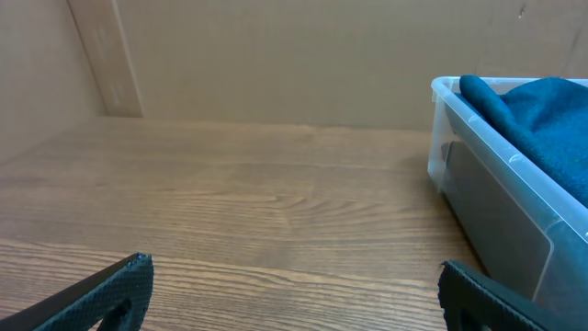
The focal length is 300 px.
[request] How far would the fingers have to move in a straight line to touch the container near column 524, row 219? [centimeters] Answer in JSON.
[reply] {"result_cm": 21.1}
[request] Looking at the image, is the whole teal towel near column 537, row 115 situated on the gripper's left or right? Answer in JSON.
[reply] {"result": "right"}
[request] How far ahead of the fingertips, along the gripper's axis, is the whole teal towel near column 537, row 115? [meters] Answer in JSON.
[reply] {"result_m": 0.239}
